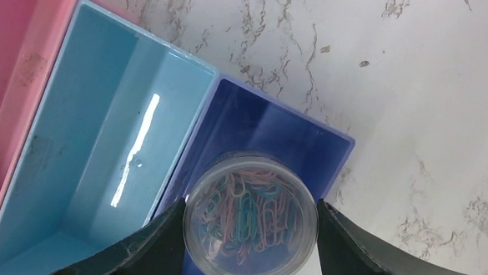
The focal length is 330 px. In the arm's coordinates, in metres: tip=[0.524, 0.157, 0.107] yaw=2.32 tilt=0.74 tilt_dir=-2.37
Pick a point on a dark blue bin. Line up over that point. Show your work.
Dark blue bin: pixel (242, 119)
Where the gripper would land: (252, 210)
Error right in the picture ≈ -0.009 m
Error up in the picture ≈ 0.041 m
Picture right, in the arm's axes = (cos(yaw), sin(yaw)) = (cos(2.32), sin(2.32)) = (-0.681, 0.732)
Picture up, in the arm's axes = (-sin(yaw), cos(yaw)) = (-0.732, -0.681)
Move = error right · picture right + error up · picture up = -0.009 · (-0.681, 0.732) + 0.041 · (-0.732, -0.681) = (-0.024, -0.035) m
Target = tip + move = (0.524, 0.157) + (-0.024, -0.035) = (0.500, 0.122) m
Length of the move = √((-0.024)² + (-0.035)²) = 0.042 m
Already lined up (within 0.02 m)? 0.042 ≥ 0.02, so no
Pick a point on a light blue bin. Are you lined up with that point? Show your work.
Light blue bin: pixel (125, 96)
Where the gripper would land: (252, 210)
Error right in the picture ≈ -0.091 m
Error up in the picture ≈ 0.058 m
Picture right, in the arm's axes = (cos(yaw), sin(yaw)) = (cos(2.32), sin(2.32)) = (-0.681, 0.732)
Picture up, in the arm's axes = (-sin(yaw), cos(yaw)) = (-0.732, -0.681)
Move = error right · picture right + error up · picture up = -0.091 · (-0.681, 0.732) + 0.058 · (-0.732, -0.681) = (0.020, -0.106) m
Target = tip + move = (0.524, 0.157) + (0.020, -0.106) = (0.544, 0.051) m
Length of the move = √(0.020² + (-0.106)²) = 0.108 m
Lined up (within 0.02 m)? 0.108 ≥ 0.02, so no
